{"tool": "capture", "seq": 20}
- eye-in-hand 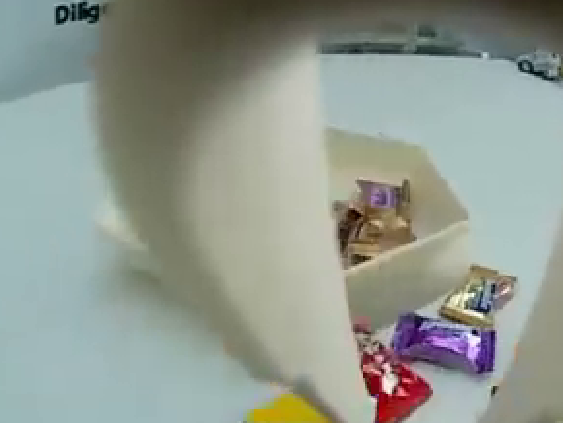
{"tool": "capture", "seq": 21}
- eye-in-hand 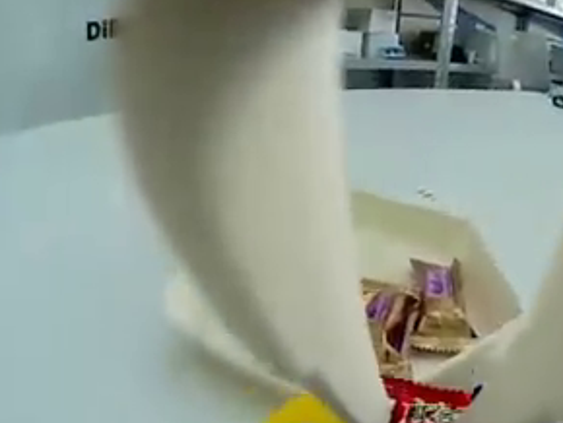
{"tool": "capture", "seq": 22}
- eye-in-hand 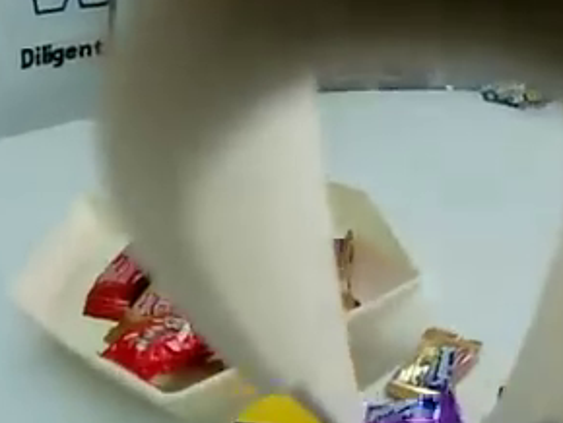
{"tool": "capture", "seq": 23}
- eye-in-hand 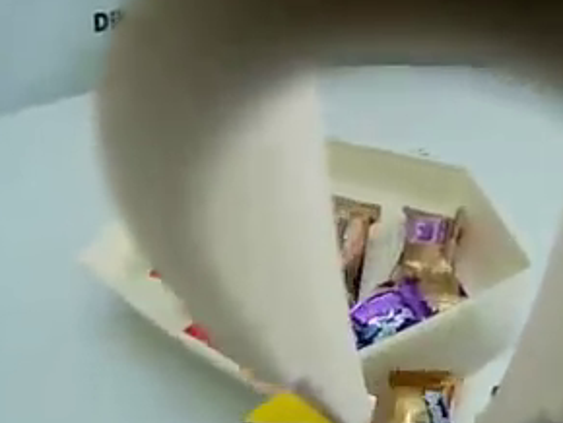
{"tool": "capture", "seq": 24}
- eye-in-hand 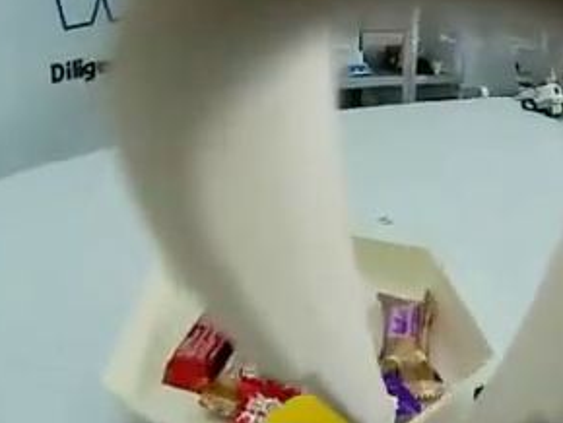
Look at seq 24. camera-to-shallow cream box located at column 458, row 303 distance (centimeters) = 20
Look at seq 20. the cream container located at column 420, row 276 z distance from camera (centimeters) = 18
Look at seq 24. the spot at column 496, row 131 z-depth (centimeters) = 70
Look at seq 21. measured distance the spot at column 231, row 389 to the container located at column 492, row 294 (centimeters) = 15
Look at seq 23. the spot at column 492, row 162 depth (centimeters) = 33
